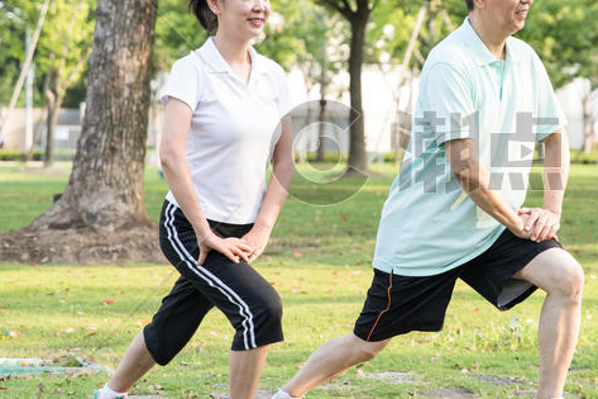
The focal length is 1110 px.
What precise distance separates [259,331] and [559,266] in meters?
1.21

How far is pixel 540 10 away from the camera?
4005 cm

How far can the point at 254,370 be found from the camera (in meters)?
4.27

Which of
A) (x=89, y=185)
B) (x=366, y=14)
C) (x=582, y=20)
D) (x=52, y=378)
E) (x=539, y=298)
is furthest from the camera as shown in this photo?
(x=582, y=20)

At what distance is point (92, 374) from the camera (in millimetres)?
6138

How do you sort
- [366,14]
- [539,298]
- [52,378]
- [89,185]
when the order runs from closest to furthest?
[52,378]
[539,298]
[89,185]
[366,14]

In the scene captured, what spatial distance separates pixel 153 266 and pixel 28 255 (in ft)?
4.24

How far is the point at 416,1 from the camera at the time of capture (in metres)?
30.2

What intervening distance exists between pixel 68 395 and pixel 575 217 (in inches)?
495

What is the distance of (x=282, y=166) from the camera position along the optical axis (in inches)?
176

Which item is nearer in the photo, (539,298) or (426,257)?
(426,257)

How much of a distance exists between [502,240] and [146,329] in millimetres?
1498

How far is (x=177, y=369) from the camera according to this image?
6.34 metres

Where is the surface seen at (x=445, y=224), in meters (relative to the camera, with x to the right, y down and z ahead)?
(0.58, 0.10, 4.39)

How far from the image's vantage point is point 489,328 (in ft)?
24.3

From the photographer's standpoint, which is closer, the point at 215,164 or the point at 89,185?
the point at 215,164

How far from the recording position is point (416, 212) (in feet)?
14.5

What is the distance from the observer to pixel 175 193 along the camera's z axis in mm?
4220

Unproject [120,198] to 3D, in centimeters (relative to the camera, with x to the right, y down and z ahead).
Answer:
(-192, -2, 1225)

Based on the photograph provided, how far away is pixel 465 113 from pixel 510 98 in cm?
27

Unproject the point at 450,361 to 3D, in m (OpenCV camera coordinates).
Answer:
(0.89, 0.95, 6.50)

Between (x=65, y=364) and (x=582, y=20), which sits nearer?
(x=65, y=364)

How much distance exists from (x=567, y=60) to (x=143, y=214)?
32481mm
